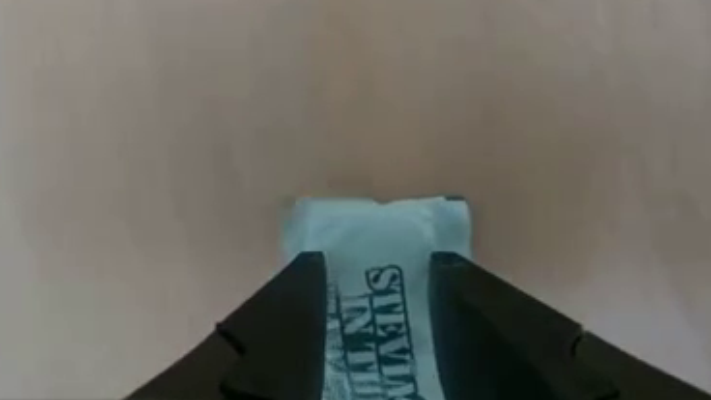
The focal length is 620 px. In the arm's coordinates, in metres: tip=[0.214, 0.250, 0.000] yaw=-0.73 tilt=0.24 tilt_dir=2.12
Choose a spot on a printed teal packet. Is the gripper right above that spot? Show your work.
Printed teal packet: pixel (373, 254)
Going straight down, the gripper lands at: (376, 270)
Error right in the picture ~ -0.001 m
Error up in the picture ~ 0.002 m
Picture right, in the arm's axes = (cos(yaw), sin(yaw)) = (cos(-0.73), sin(-0.73)) = (0.745, -0.667)
Picture up, in the arm's axes = (-sin(yaw), cos(yaw)) = (0.667, 0.745)
Move = error right * picture right + error up * picture up = -0.001 * (0.745, -0.667) + 0.002 * (0.667, 0.745) = (0.001, 0.002) m
New position = tip + move = (0.214, 0.250) + (0.001, 0.002) = (0.215, 0.252) m
Length of the move = sqrt(0.001**2 + 0.002**2) = 0.002 m
Lined up (within 0.02 m)? 0.002 < 0.02, so yes
